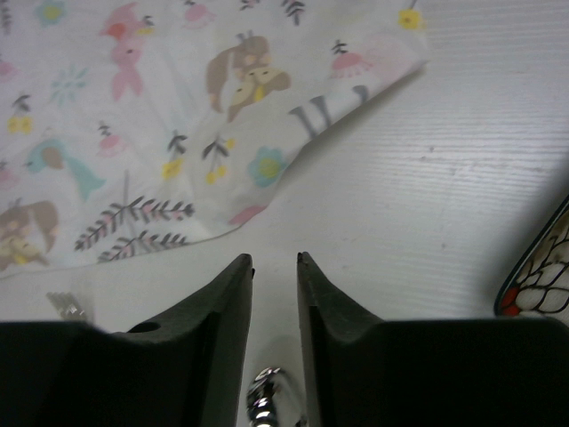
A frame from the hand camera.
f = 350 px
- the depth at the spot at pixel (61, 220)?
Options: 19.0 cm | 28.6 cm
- 28.6 cm
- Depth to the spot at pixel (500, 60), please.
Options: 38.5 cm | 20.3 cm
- 20.3 cm
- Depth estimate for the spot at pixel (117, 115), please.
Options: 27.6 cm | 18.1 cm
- 27.6 cm
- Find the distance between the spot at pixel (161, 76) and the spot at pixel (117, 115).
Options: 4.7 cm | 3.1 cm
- 4.7 cm
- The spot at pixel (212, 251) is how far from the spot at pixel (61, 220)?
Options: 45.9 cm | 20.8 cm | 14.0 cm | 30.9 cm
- 14.0 cm
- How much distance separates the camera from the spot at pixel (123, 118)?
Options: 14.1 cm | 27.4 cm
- 27.4 cm
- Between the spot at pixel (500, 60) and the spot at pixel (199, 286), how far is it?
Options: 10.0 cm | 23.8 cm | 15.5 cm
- 23.8 cm
